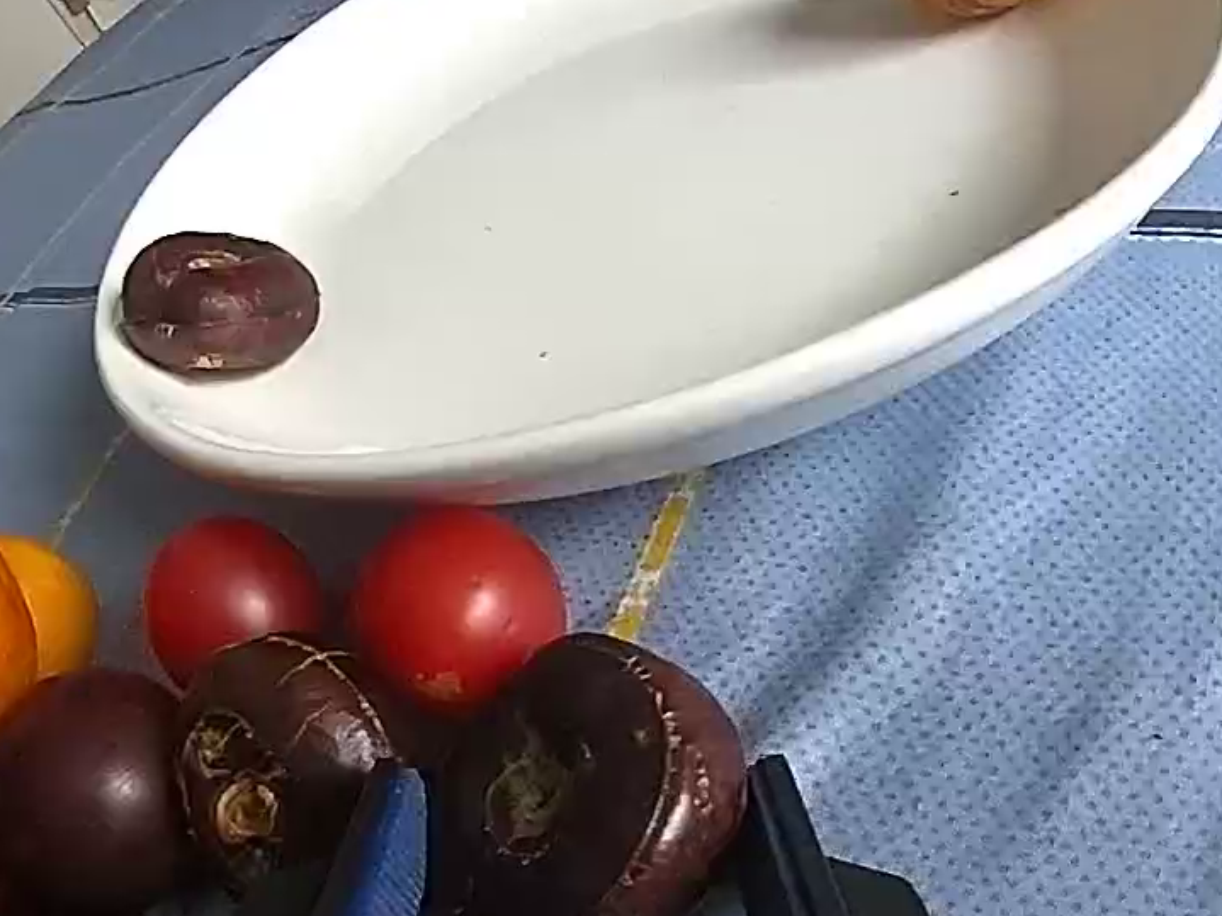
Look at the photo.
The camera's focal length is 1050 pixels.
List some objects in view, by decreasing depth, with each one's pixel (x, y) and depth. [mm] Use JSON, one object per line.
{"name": "red cherry tomato", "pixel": [216, 583], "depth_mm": 159}
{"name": "red cherry tomato", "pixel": [452, 600], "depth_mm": 134}

